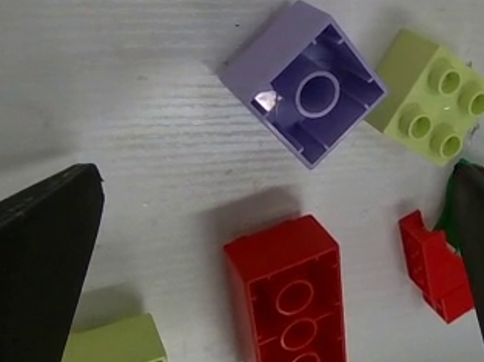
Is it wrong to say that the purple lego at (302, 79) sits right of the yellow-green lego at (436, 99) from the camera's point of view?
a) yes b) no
a

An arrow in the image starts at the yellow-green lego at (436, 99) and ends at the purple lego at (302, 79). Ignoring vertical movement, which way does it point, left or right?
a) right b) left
b

